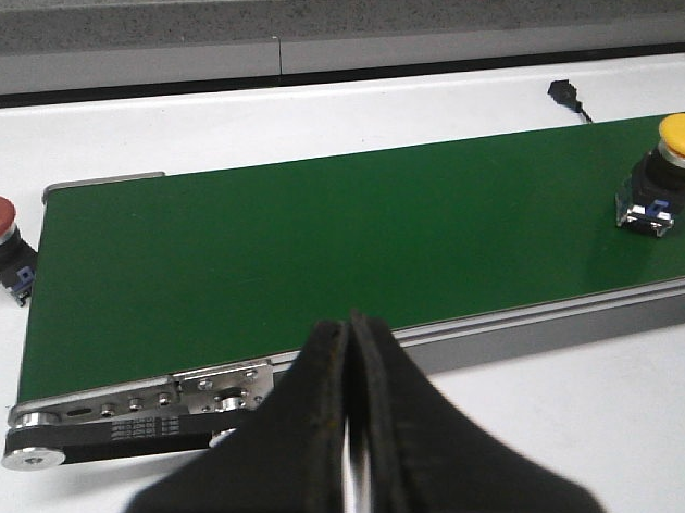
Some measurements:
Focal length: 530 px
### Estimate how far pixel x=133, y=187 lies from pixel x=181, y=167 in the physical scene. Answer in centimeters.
About 11.2 cm apart.

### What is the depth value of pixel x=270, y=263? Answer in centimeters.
The depth is 33.1 cm.

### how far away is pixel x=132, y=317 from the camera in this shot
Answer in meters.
Roughly 0.305 m.

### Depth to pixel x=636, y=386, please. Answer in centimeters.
Approximately 36.7 cm.

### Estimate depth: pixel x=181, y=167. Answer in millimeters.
Pixel x=181, y=167 sits about 471 mm away.

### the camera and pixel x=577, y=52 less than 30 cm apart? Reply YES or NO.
NO

